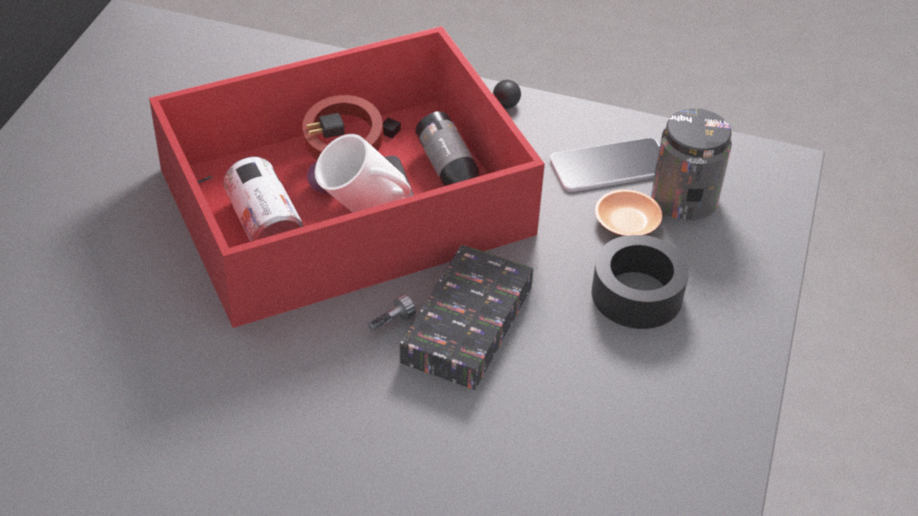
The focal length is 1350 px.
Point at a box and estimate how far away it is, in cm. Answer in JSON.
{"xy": [466, 317], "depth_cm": 154.7}
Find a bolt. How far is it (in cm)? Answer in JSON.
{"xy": [399, 309], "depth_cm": 157.4}
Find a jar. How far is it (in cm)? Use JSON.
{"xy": [691, 164], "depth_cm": 165.2}
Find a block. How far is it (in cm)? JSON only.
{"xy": [391, 127], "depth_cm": 180.9}
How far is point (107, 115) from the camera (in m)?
1.83
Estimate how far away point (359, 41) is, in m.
3.55
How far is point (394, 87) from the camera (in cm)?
182.4
